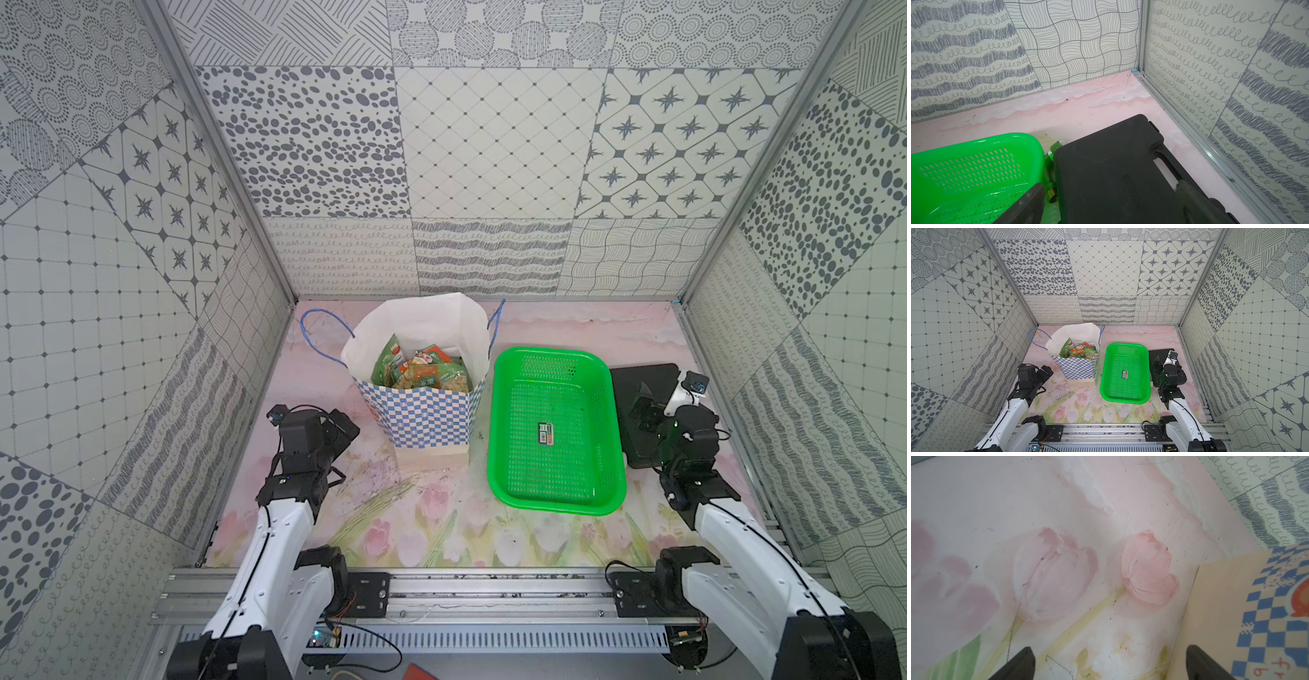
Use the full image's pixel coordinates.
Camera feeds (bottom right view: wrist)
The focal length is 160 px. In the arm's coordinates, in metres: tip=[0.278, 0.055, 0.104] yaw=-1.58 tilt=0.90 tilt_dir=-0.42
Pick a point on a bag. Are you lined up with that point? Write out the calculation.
Bag: at (1278, 623)
Spot straight below the gripper: (1073, 641)
Offset right in the image ≈ 0.125 m
Offset up in the image ≈ 0.017 m
Image right, in the arm's axes = (cos(yaw), sin(yaw)) = (cos(-1.58), sin(-1.58)) = (-0.009, -1.000)
Image up, in the arm's axes = (-sin(yaw), cos(yaw)) = (1.000, -0.009)
Move = offset right × image right + offset up × image up = 0.125 × (-0.009, -1.000) + 0.017 × (1.000, -0.009) = (0.016, -0.125) m
Target = tip + move = (0.278, 0.055) + (0.016, -0.125) = (0.294, -0.070) m
Length of the move = √(0.016² + (-0.125)²) = 0.126 m
Lined up (within 0.02 m)? 0.126 ≥ 0.02, so no
